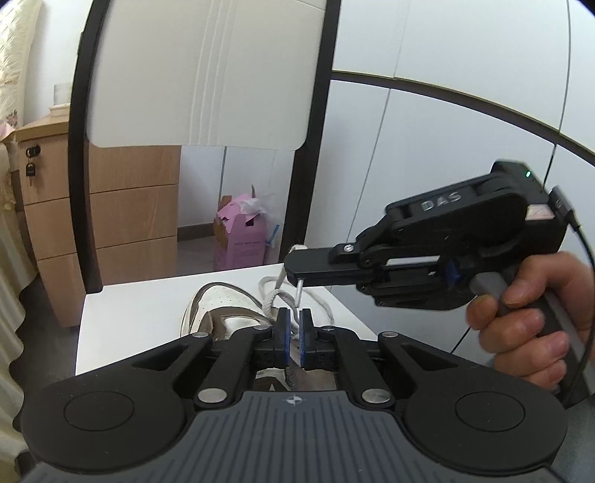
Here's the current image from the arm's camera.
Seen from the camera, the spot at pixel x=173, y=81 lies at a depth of 26.4cm.
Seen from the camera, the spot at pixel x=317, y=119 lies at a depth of 38.0cm.
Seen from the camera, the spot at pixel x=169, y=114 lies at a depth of 28.0cm.
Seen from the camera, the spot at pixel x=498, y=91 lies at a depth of 32.8cm.
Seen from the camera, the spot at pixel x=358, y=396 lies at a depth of 5.8cm.
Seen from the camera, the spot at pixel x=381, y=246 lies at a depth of 14.8cm.
